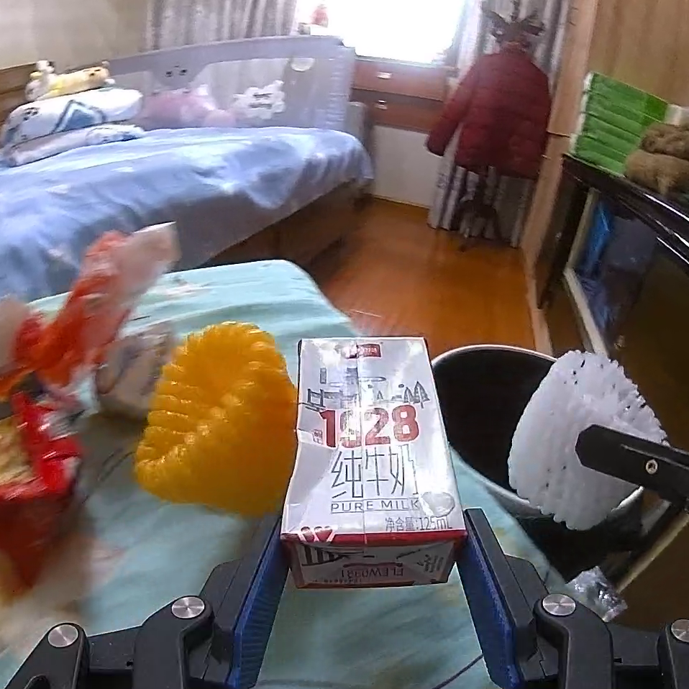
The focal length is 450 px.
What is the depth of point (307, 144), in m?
1.22
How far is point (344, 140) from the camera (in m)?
1.46
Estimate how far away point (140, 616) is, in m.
0.16
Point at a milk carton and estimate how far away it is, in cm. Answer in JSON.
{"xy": [370, 449], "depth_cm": 12.2}
